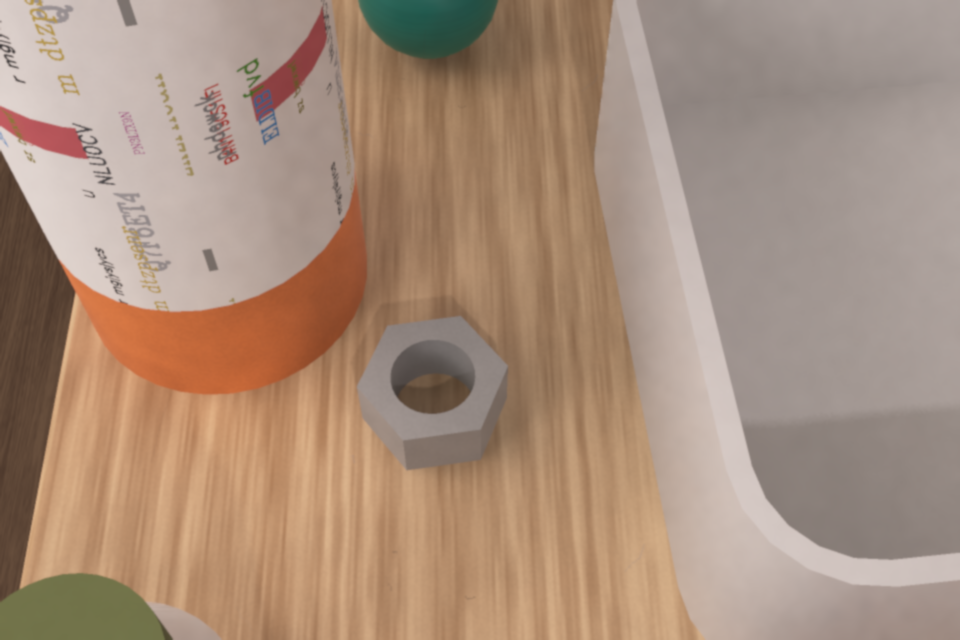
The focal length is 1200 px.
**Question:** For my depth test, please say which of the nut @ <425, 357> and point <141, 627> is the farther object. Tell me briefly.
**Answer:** Of the nut @ <425, 357> and point <141, 627>, the more distant from the viewpoint is the nut @ <425, 357>.

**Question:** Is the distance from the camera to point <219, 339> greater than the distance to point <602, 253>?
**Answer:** no

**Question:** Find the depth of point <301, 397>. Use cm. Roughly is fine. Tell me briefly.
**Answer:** The range from the camera to point <301, 397> is 31 cm.

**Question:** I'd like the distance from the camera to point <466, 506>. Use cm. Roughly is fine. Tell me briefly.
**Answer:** The distance between the lens and point <466, 506> is 29 cm.

